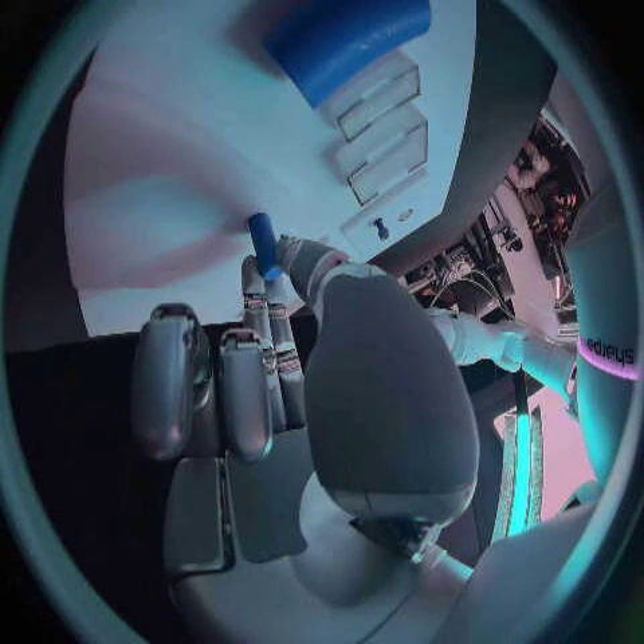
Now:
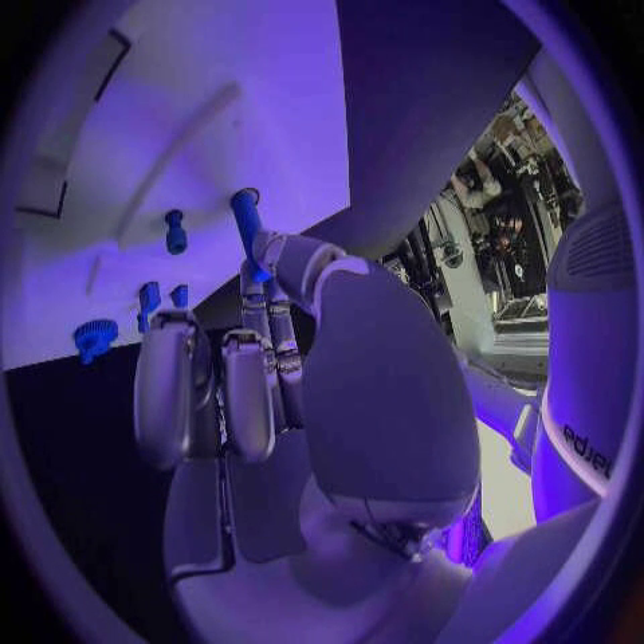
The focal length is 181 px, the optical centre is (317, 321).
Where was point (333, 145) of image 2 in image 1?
[443, 184]
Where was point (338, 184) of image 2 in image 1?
[439, 201]
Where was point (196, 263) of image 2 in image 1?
[361, 248]
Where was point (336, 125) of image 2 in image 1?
[447, 176]
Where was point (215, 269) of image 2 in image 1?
[364, 253]
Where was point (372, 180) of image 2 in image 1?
[455, 196]
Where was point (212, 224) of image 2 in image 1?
[385, 225]
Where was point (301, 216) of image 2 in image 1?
[417, 221]
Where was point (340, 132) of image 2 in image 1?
[448, 178]
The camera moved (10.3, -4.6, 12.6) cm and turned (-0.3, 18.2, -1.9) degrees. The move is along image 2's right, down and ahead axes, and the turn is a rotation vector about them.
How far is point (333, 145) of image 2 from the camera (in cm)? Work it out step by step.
Same point in image 1: (443, 184)
Lens distortion: too large to triangulate
Estimated depth ≈ 10.9 cm
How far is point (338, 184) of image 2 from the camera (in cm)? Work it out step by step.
Same point in image 1: (439, 201)
Lens distortion: too large to triangulate
Estimated depth ≈ 15.6 cm
